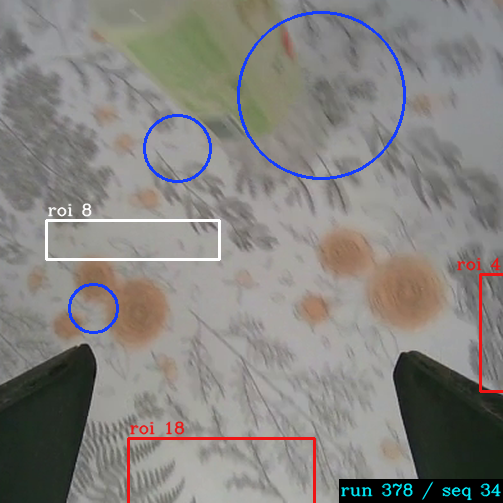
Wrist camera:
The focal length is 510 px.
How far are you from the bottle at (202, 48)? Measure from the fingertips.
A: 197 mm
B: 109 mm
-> B
